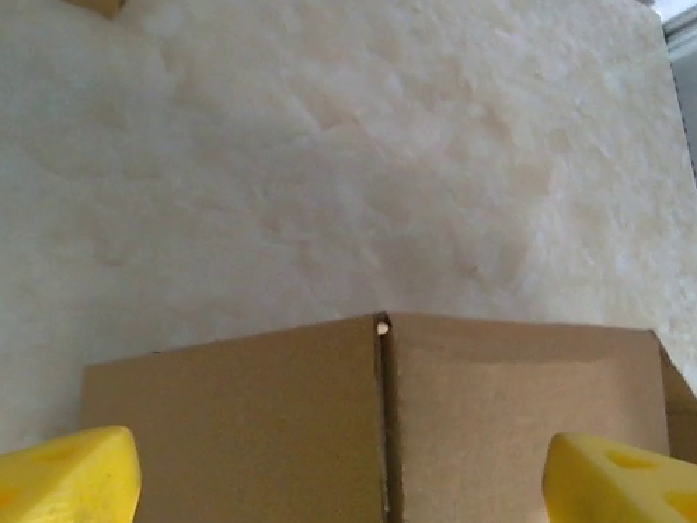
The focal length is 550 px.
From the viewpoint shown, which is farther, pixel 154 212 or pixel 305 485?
pixel 154 212

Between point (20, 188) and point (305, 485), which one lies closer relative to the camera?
point (305, 485)

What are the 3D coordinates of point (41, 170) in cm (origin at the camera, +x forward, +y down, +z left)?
(24.0, -4.0, 13.6)

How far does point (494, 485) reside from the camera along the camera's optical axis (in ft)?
0.39

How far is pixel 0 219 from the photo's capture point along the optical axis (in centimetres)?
22.7

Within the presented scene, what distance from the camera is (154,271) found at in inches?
10.22

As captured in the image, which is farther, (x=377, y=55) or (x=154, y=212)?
(x=377, y=55)

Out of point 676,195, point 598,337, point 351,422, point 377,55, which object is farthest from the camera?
point 676,195

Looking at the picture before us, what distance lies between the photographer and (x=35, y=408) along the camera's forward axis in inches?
8.68

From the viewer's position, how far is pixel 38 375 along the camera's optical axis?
22.3 centimetres

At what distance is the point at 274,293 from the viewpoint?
294 mm

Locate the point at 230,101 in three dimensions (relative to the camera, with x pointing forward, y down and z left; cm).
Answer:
(30.3, -8.8, 6.5)

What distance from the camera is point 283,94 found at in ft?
1.06

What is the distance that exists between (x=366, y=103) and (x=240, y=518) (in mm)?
285

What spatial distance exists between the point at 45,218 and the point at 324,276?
14.4 cm

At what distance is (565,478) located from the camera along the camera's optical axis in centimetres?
8.7

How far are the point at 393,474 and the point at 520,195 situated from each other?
0.37 m

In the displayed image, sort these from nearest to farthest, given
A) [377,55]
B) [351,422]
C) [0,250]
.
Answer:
[351,422] < [0,250] < [377,55]

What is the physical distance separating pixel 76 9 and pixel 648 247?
0.51m

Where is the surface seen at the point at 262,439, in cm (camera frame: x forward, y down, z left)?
(13.0, 4.2, 2.0)

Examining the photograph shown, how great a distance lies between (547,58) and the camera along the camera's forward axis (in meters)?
0.50

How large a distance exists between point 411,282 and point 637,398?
0.581 feet

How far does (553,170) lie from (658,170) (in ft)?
0.63
